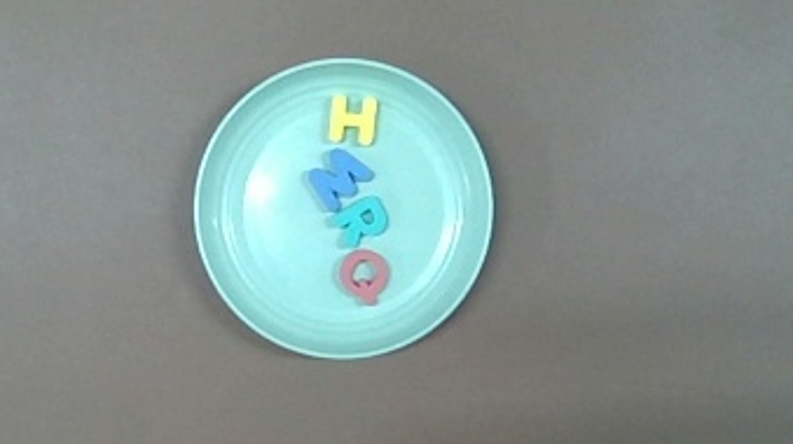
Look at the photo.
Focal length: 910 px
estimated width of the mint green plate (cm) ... 20
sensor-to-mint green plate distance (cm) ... 63
